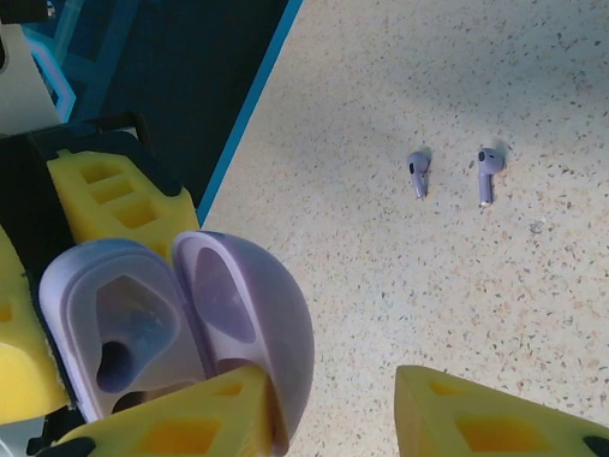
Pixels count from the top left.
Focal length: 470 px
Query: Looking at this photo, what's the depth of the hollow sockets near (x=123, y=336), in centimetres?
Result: I'd say 8.7 centimetres.
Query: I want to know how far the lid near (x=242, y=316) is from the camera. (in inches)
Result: Somewhere near 3.3 inches.
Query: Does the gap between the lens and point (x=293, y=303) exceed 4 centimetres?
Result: Yes
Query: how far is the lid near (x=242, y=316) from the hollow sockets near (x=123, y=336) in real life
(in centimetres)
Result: roughly 2.2 centimetres
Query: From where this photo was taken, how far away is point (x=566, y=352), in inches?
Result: I'd estimate 8.3 inches.
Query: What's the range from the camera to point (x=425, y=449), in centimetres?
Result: Estimated at 6.7 centimetres.
